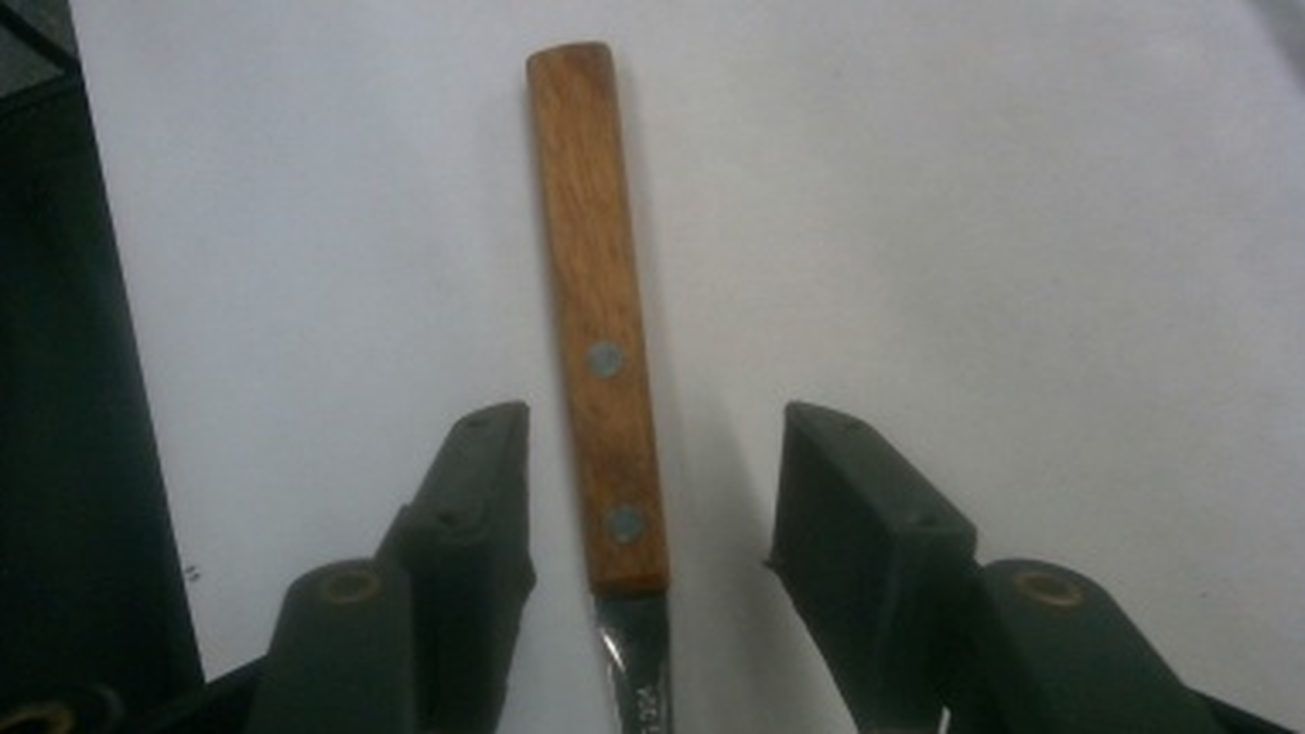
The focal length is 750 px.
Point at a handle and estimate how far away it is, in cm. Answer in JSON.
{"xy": [572, 73], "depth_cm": 13.5}
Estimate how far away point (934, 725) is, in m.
0.075
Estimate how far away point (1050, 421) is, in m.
0.126
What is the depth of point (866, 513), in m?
0.076
